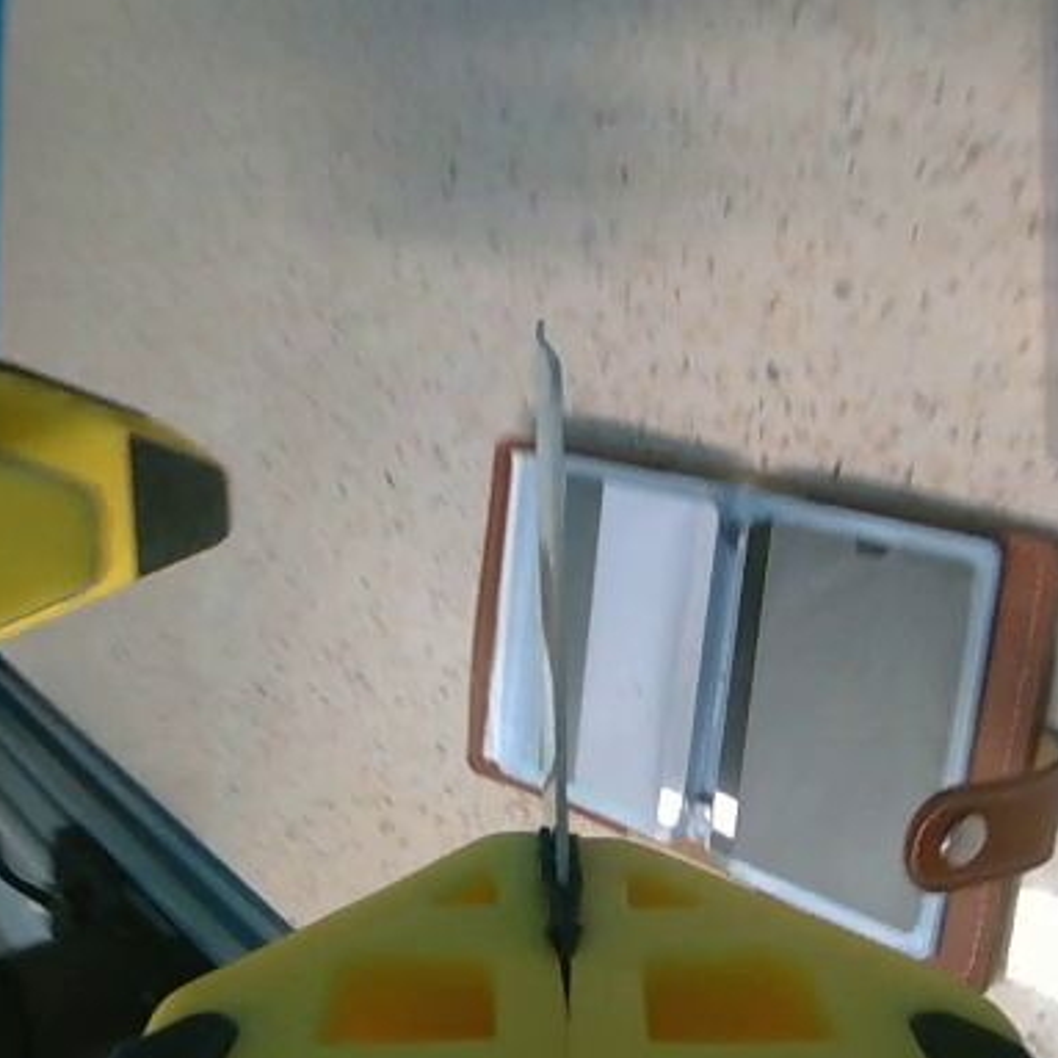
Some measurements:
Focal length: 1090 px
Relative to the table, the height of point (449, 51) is 0 millimeters.
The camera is 233 millimeters above the table.
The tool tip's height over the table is 167 millimeters.
